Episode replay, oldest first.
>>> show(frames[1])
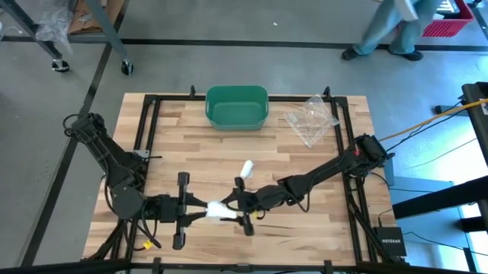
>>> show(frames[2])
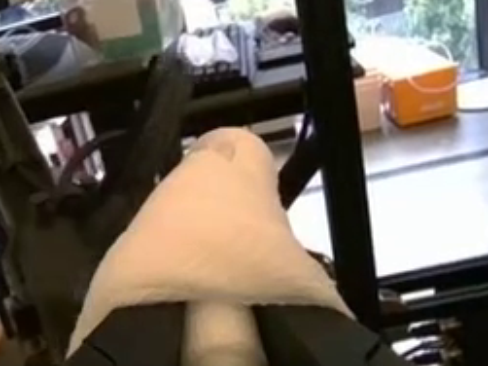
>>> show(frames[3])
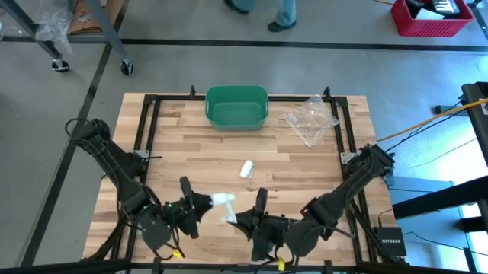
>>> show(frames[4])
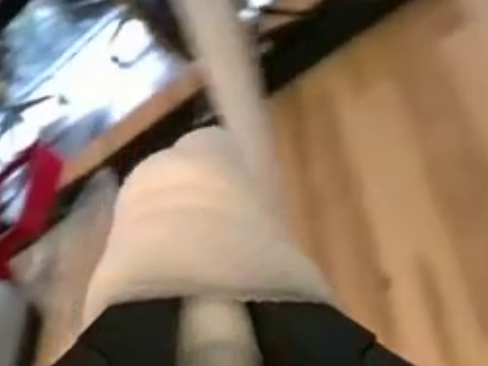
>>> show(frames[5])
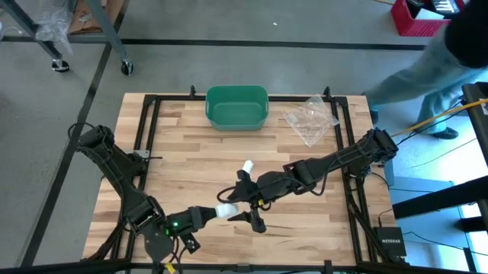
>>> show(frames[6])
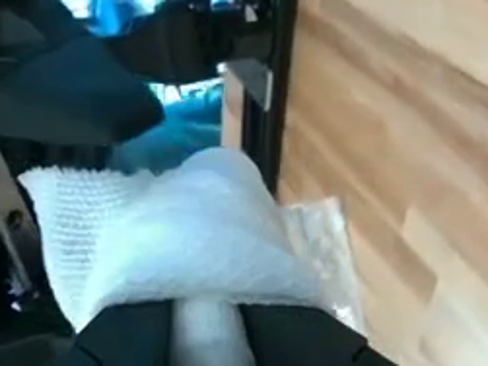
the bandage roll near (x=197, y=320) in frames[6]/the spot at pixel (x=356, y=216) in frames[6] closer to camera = The bandage roll near (x=197, y=320) in frames[6]
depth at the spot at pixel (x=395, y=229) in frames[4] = 49.1 centimeters
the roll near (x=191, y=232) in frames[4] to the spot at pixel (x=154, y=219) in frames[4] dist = 0.8 centimeters
